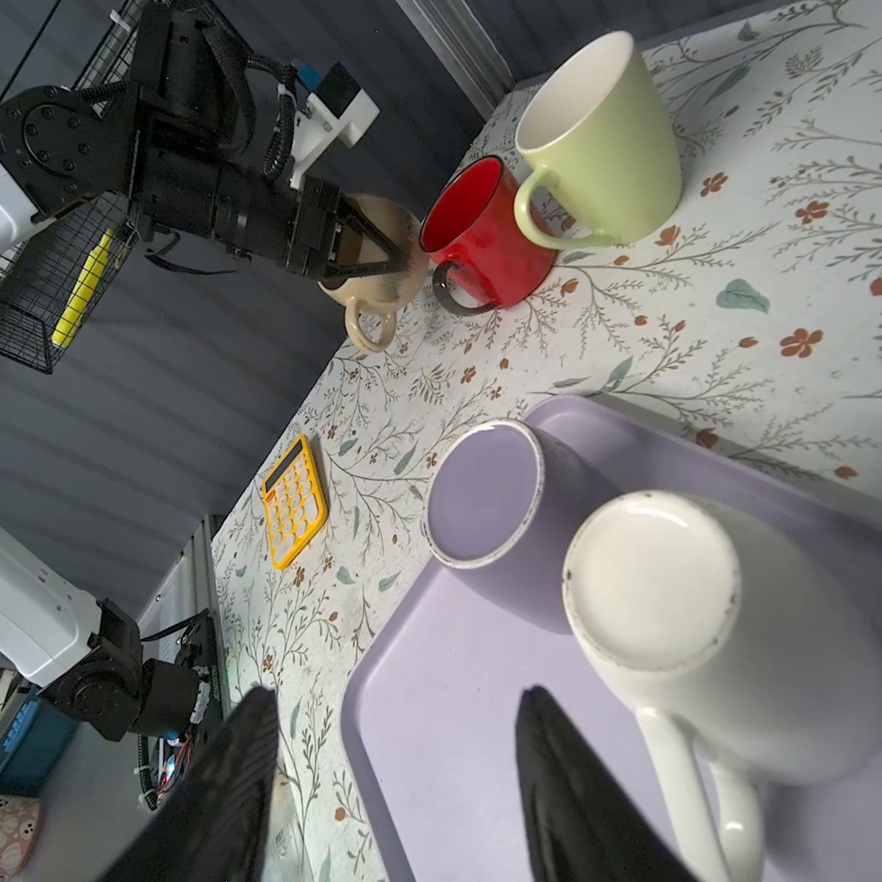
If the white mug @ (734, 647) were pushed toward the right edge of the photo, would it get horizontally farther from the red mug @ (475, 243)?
Yes.
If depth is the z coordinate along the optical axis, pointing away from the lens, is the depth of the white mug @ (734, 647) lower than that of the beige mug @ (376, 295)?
Yes.
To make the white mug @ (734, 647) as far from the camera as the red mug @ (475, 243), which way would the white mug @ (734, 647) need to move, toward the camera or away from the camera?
Away from the camera.
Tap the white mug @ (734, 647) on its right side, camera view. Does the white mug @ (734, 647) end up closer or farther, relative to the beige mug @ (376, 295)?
Closer.
